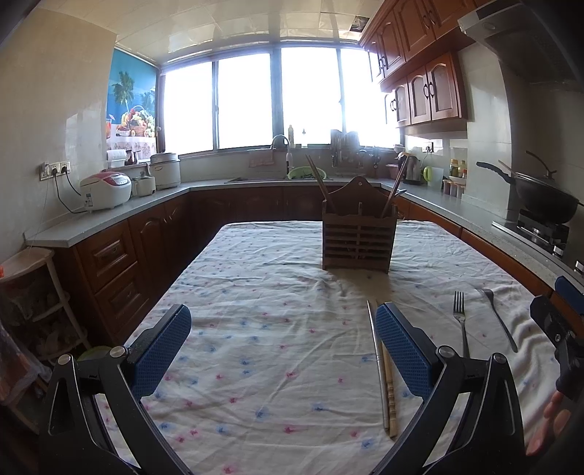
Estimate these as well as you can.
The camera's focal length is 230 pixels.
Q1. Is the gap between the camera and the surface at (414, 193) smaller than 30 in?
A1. no

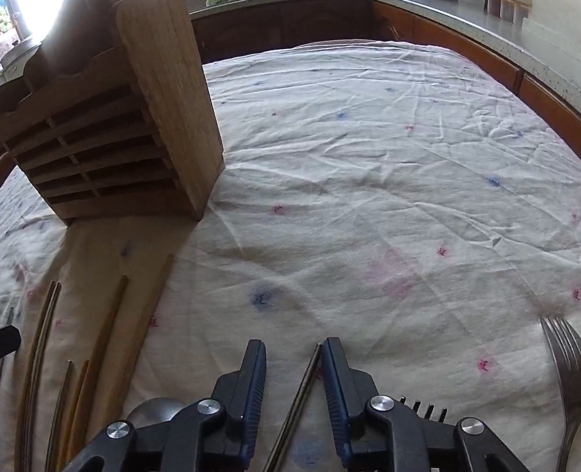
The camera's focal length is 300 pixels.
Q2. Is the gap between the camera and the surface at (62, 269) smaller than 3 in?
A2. no

